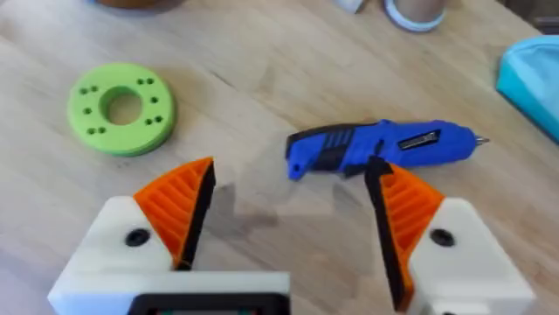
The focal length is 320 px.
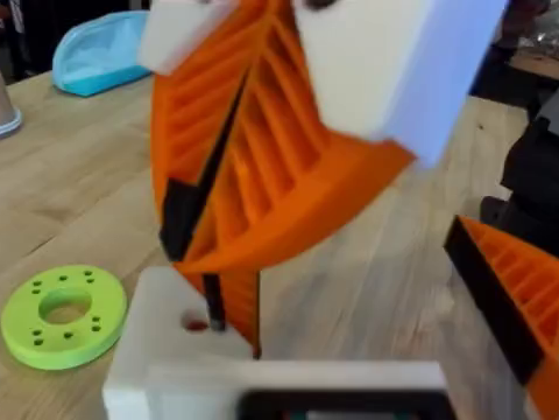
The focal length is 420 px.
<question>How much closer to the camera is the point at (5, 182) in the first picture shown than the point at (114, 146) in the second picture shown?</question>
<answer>25.7cm</answer>
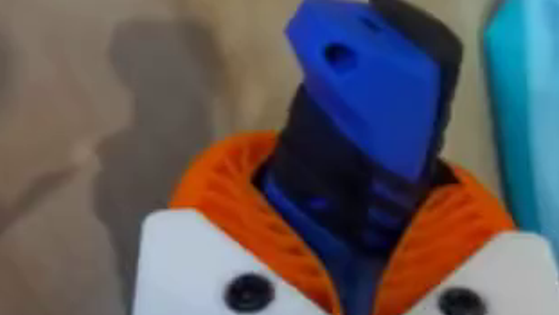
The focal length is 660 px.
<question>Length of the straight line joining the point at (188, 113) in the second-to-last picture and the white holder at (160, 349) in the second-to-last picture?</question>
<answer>7.8cm</answer>
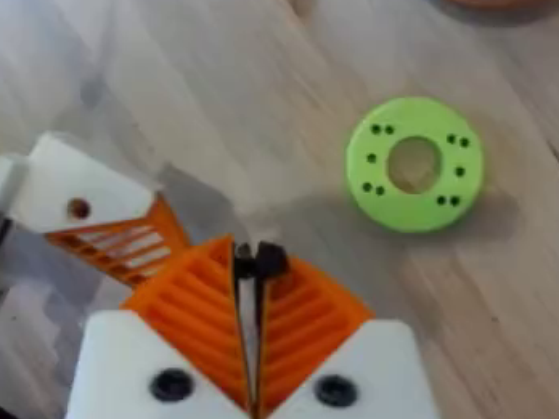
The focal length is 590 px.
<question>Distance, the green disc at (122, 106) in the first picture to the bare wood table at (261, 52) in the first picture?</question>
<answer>15.3cm</answer>
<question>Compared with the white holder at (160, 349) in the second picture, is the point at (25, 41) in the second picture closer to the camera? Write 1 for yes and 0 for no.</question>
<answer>0</answer>
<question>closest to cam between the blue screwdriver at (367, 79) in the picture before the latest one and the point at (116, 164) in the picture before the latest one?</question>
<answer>The blue screwdriver at (367, 79) in the picture before the latest one</answer>
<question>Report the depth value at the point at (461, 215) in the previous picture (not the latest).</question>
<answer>14.9cm</answer>
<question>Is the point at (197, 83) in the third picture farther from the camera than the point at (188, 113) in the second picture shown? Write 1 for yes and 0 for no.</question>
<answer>1</answer>
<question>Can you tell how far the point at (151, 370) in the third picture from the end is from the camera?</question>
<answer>8.6cm</answer>
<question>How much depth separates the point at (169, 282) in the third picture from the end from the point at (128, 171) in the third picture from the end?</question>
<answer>37.6cm</answer>
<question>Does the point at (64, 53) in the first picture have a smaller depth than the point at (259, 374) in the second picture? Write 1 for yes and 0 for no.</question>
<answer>0</answer>
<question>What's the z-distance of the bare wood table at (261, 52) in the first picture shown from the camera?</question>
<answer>34.9cm</answer>
